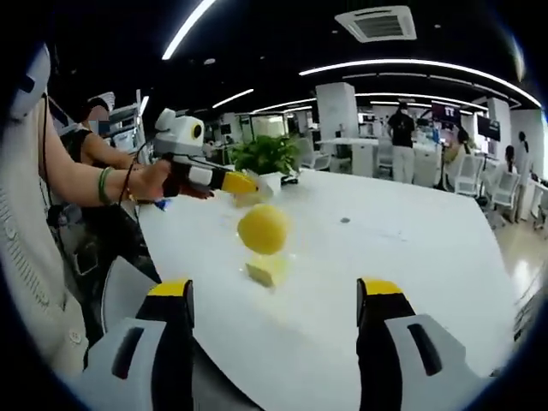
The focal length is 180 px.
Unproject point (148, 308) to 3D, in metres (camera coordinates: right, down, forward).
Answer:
(-0.065, 0.054, 0.063)

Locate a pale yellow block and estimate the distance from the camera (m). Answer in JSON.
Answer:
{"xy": [267, 269], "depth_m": 0.409}

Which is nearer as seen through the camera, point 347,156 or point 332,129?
point 347,156

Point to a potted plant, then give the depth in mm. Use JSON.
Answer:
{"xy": [270, 158], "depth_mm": 848}

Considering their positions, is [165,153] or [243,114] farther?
[243,114]

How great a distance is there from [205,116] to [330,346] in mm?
6323

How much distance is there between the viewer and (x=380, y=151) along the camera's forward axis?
2715 mm

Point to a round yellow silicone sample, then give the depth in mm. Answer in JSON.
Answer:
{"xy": [262, 229], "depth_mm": 241}

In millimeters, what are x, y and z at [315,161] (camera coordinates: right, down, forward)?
(731, -745, 3172)

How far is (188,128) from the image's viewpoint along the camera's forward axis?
0.240 m

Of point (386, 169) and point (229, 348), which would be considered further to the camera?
point (386, 169)

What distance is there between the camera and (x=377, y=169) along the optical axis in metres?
2.843

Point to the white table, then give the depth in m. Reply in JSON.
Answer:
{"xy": [403, 257], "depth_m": 0.402}

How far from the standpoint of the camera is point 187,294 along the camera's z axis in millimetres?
83

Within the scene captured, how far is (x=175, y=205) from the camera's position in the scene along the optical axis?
1.029 meters

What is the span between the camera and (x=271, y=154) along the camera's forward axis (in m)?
0.846

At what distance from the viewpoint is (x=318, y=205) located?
79.5 cm

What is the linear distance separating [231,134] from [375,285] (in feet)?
19.894

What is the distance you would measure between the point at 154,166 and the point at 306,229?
51.5 cm

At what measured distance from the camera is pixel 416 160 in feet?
7.291

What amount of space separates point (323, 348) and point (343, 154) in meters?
4.319
